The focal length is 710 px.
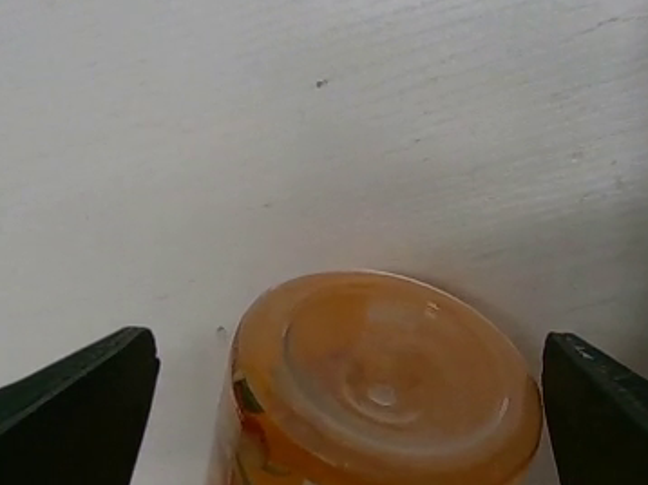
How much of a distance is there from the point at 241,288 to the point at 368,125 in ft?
0.188

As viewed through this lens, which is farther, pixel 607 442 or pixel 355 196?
pixel 355 196

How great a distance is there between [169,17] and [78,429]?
11.3 centimetres

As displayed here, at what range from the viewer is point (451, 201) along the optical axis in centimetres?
17.6

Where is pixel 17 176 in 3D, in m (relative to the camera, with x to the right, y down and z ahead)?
(-0.088, -0.019, 0.210)

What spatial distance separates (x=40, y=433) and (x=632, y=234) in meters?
0.134

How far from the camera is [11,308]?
0.222m

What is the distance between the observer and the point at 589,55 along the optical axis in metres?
0.160

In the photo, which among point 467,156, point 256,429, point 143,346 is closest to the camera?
point 256,429

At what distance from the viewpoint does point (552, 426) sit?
0.138m

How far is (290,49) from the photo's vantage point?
0.179 meters

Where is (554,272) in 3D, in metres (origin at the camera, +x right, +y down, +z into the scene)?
(0.057, 0.007, 0.172)

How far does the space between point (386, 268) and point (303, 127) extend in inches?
1.65

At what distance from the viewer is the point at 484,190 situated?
17.3cm

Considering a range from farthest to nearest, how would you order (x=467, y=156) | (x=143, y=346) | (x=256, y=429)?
(x=467, y=156) > (x=143, y=346) > (x=256, y=429)

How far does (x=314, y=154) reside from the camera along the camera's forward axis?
0.602 ft

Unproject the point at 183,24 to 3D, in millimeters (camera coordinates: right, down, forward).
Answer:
(-35, -56, 185)

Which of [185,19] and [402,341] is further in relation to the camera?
[185,19]

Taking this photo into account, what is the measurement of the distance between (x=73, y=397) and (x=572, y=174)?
0.119 m

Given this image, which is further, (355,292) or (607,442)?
(355,292)

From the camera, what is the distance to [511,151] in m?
0.169

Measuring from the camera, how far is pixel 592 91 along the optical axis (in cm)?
16.1

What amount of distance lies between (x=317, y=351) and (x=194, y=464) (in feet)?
0.311
